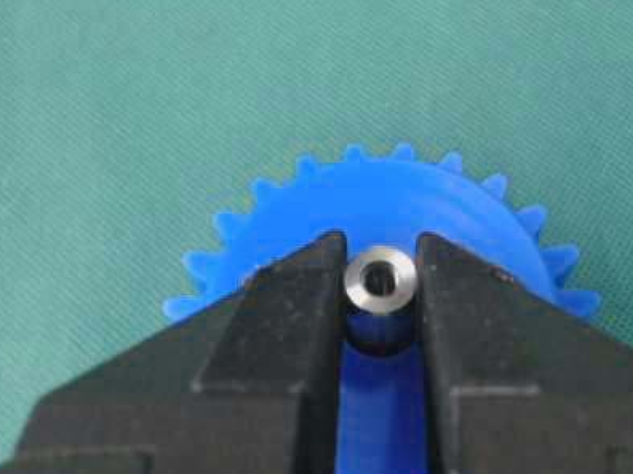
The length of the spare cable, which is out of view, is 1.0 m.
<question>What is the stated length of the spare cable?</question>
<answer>1.0 m</answer>
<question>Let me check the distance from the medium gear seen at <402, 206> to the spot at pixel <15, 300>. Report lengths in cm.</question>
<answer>9.2 cm</answer>
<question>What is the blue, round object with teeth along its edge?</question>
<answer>A gear</answer>
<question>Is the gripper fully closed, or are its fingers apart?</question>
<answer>Partly open, fingers apart</answer>
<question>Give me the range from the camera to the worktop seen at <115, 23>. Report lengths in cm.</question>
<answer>24.6 cm</answer>
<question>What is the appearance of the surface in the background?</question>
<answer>A green, textured surface</answer>
